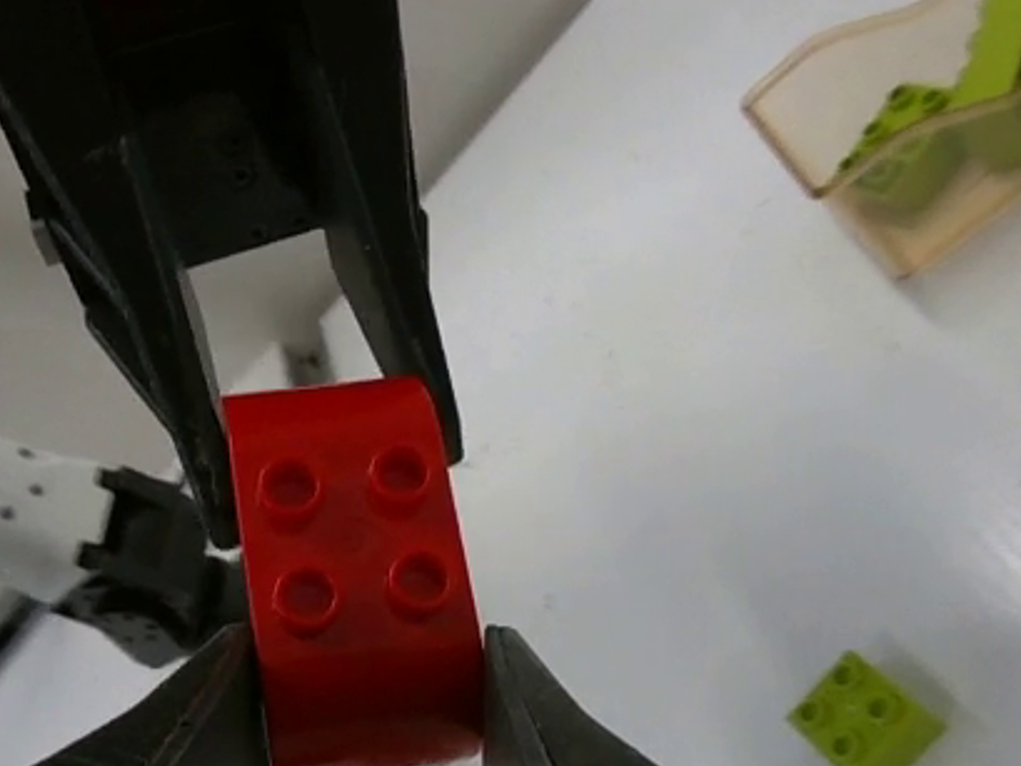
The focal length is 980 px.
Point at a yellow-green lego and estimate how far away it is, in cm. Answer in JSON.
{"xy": [857, 717], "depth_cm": 30.4}
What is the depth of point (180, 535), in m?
0.525
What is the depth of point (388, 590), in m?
0.136
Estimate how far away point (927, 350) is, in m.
0.359
